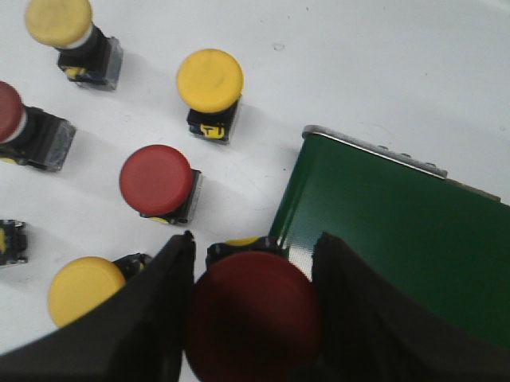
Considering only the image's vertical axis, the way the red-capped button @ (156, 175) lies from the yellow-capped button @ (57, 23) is down.
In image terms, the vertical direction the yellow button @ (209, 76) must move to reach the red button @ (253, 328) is down.
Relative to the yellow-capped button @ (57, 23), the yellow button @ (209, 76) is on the right in the image.
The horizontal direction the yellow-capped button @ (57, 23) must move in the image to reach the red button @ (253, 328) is right.
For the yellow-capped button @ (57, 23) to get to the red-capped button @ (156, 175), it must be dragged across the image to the right.
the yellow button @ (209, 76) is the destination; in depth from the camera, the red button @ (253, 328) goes farther
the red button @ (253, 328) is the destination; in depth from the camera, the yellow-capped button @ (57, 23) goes closer
